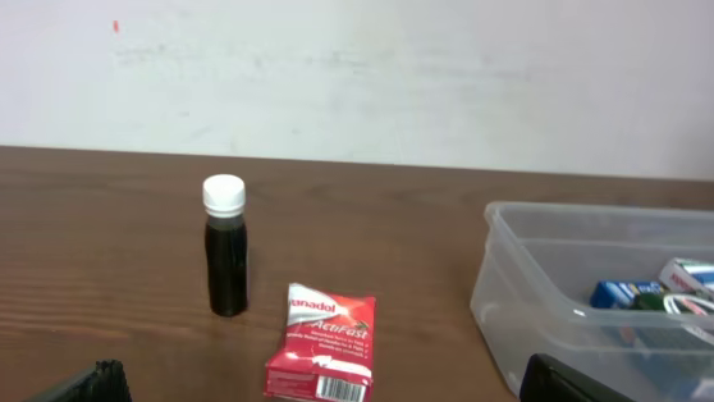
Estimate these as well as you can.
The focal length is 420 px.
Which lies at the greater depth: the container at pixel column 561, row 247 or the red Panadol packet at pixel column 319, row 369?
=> container
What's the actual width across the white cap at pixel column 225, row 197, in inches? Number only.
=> 1.1
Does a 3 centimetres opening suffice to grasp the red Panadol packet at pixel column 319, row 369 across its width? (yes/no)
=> No.
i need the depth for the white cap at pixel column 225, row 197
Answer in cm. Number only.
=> 29.0
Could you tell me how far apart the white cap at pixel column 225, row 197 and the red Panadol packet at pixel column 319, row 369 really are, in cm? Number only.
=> 13.1
